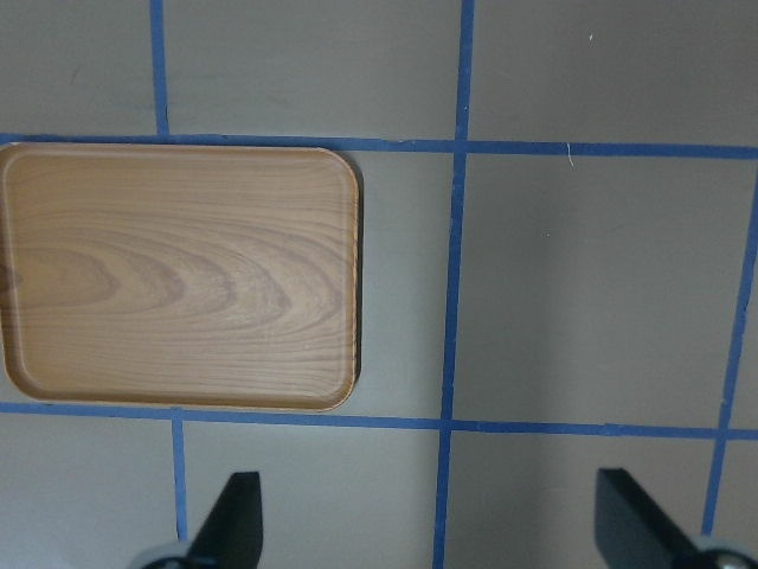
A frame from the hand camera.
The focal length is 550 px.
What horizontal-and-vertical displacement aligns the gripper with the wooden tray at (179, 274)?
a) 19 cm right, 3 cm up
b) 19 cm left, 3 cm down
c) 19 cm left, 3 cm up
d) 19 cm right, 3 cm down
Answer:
c)
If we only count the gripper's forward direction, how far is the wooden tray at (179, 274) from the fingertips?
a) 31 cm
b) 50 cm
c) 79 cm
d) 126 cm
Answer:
a)
